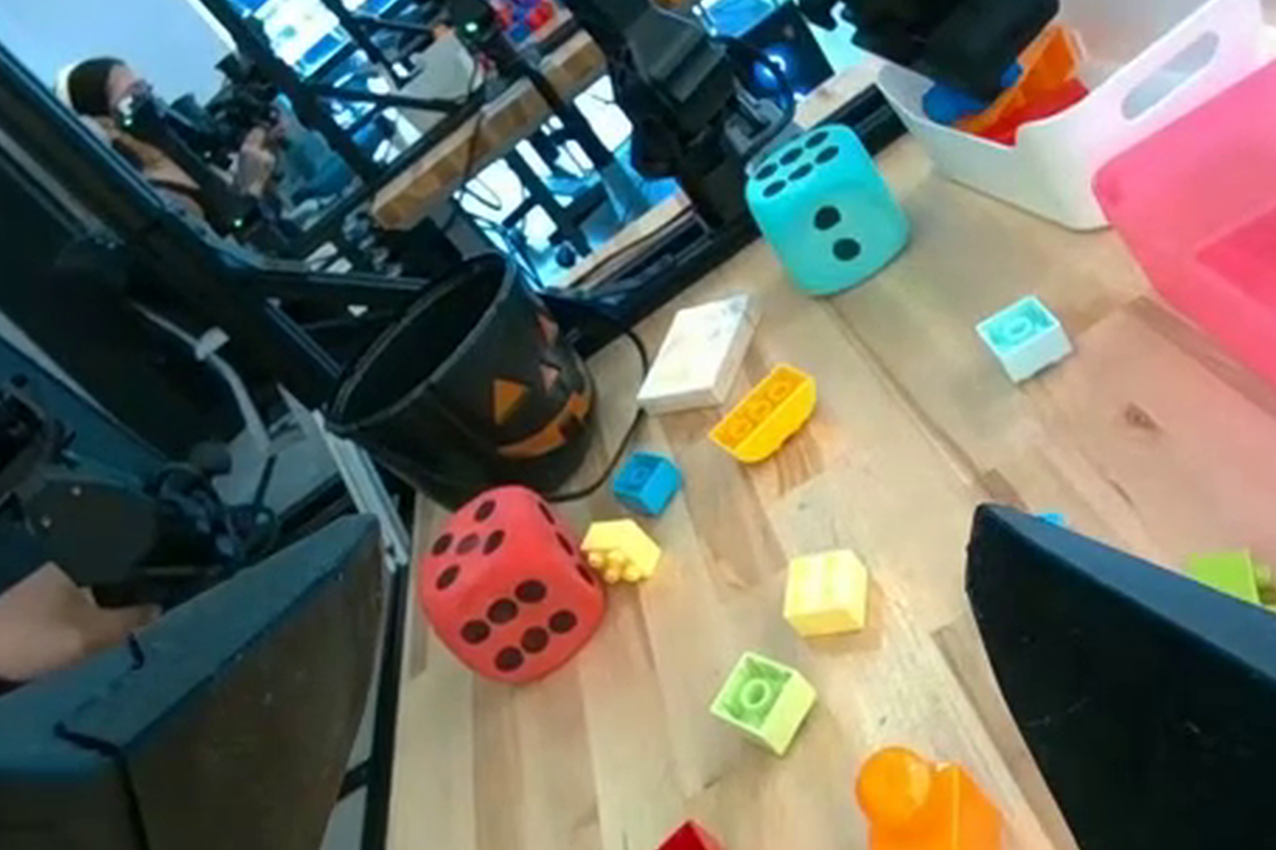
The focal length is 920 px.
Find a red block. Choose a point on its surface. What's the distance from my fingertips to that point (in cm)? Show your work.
Where the fingertips would meet: at (699, 562), depth ≈ 10.9 cm
Red block: at (506, 579), depth ≈ 49.2 cm
Ahead = object depth − fingertip depth = 49.2 − 10.9 = 38.3 cm
Right of the fingertips ≈ -6.7 cm
Down from the fingertips ≈ 7.4 cm
Total distance = √(ahead² + right² + down²) = √(38.3² + (-6.7)² + 7.4²) = 39.6 cm
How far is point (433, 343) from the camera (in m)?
0.72
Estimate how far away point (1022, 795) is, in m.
0.33
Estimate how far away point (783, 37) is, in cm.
232.5
